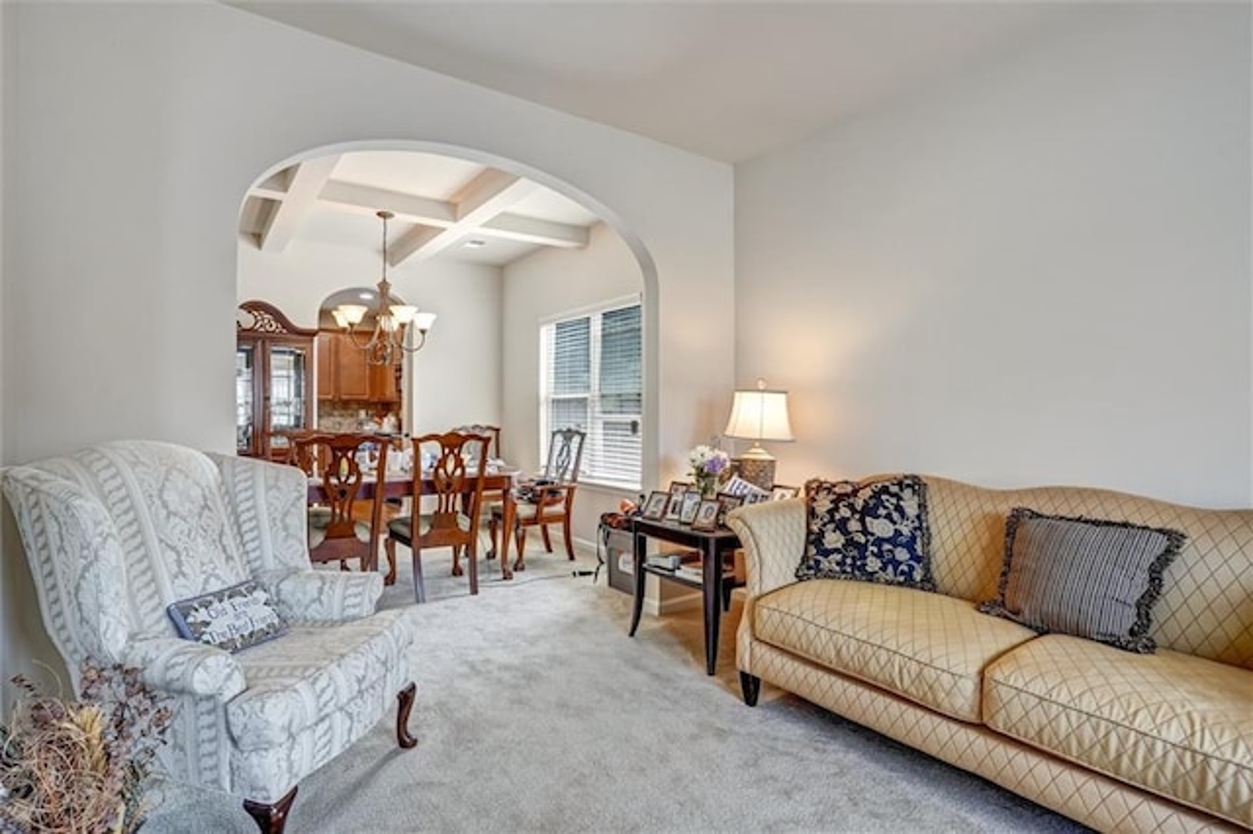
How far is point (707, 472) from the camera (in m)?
3.32
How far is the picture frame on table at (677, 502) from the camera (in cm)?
332.8
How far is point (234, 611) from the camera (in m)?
2.00
